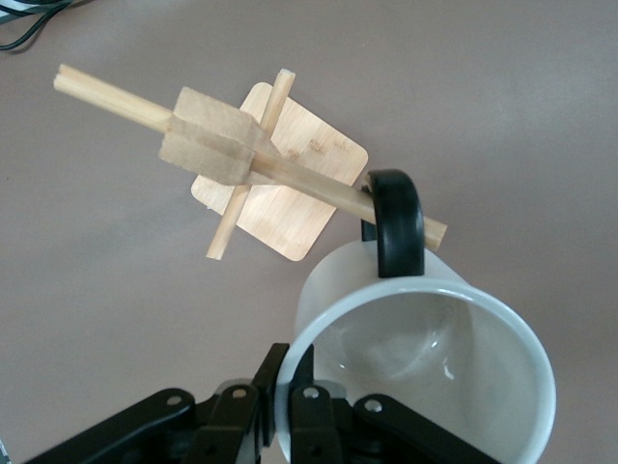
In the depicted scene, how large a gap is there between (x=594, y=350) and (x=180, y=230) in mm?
563

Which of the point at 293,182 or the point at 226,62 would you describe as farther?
the point at 226,62

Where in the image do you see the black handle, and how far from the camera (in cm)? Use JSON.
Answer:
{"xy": [399, 222], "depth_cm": 12.5}

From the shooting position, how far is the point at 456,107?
457mm

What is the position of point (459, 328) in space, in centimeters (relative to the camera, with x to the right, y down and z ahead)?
(7.4, 4.6, 18.7)

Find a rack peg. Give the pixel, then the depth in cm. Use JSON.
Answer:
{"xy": [309, 184], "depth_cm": 16.8}

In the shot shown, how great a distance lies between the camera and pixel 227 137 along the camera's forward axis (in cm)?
14.6

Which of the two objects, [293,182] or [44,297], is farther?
[44,297]

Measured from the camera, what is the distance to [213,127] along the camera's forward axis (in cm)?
14.5

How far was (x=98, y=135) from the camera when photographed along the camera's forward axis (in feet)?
1.484

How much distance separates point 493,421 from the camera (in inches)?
5.92

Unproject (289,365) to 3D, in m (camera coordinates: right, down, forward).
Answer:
(-0.008, 0.045, 0.129)

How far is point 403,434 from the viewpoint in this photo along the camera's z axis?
9.7cm

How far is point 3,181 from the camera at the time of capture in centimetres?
45.6

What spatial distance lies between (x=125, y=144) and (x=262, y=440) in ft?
1.422

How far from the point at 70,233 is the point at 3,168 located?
0.360 feet

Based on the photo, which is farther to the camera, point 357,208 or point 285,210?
point 285,210

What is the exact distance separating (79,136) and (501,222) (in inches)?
21.03

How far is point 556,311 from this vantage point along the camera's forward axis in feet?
1.595
